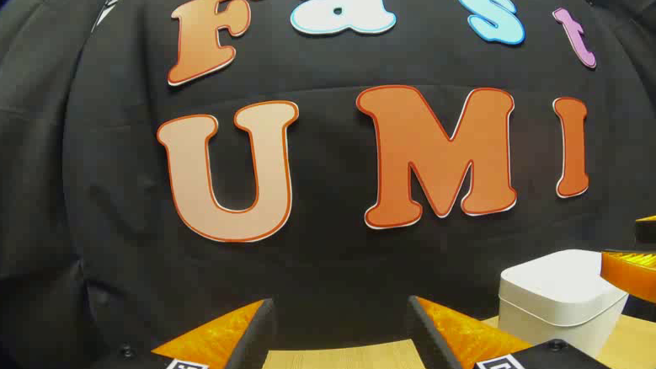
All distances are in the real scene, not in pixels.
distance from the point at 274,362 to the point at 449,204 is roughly 541 mm
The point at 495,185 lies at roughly 483 mm from the camera.
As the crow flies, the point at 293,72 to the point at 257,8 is 238 mm.
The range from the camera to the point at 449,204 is 484 mm.
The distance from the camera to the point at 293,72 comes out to 485 mm.
